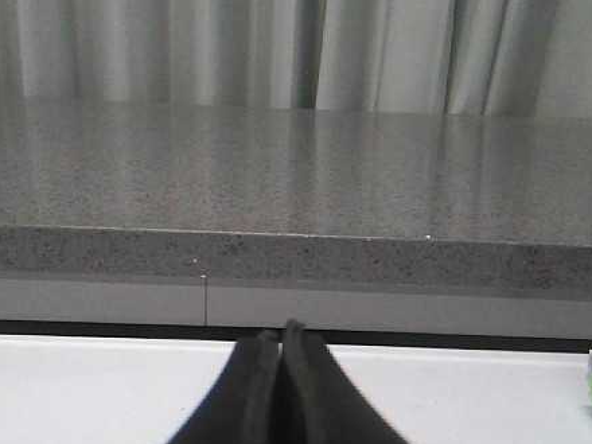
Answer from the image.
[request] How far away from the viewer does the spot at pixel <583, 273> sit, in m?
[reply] The spot at pixel <583, 273> appears at a camera distance of 0.524 m.
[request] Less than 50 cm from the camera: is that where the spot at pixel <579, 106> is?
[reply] No
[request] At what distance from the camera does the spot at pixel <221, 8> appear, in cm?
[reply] Looking through the camera, the spot at pixel <221, 8> is about 106.8 cm away.
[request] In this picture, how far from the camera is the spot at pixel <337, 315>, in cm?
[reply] The spot at pixel <337, 315> lies at roughly 55.0 cm from the camera.
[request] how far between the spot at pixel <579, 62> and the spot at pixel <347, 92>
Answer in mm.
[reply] The spot at pixel <579, 62> and the spot at pixel <347, 92> are 395 mm apart.
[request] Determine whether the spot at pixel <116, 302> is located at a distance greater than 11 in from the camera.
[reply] Yes
